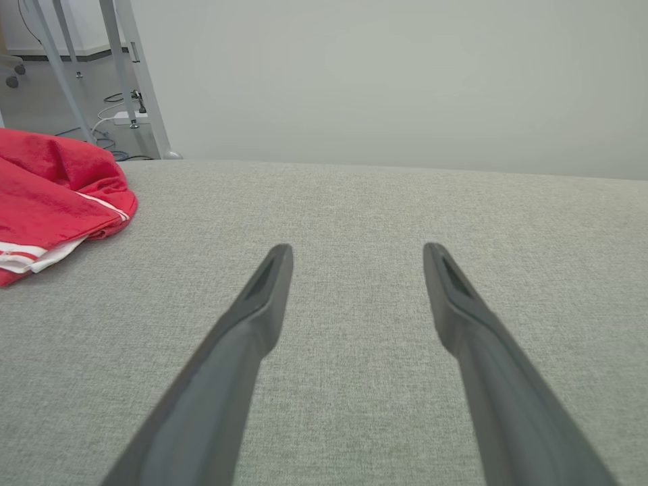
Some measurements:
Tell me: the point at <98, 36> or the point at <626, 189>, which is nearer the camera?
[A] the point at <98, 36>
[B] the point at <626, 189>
[B]

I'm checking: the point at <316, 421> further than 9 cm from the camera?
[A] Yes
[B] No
[A]

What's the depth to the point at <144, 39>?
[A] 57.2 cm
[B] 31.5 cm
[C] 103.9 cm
[A]

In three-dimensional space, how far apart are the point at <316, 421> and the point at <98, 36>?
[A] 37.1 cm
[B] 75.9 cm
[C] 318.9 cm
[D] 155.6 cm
[C]

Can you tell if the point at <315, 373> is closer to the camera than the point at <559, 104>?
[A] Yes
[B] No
[A]

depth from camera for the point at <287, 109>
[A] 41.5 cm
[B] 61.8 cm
[B]

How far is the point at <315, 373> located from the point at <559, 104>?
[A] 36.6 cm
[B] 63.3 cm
[B]

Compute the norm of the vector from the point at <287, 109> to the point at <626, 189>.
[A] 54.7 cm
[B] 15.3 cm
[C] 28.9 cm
[A]

